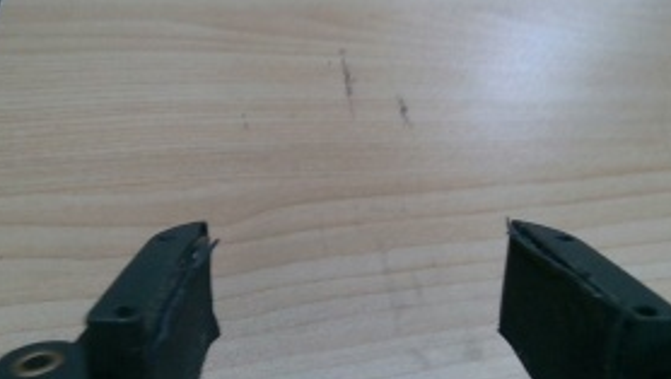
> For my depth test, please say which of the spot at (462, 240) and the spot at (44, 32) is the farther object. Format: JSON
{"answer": "spot at (44, 32)"}
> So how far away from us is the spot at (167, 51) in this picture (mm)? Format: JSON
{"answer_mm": 225}
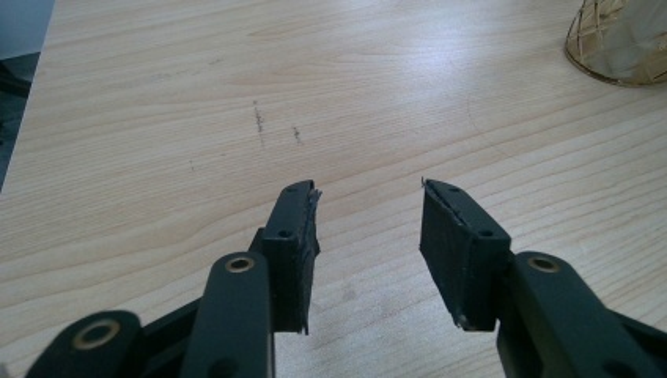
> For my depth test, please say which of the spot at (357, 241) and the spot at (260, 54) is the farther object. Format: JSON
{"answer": "spot at (260, 54)"}
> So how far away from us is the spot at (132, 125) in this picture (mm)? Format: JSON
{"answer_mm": 218}
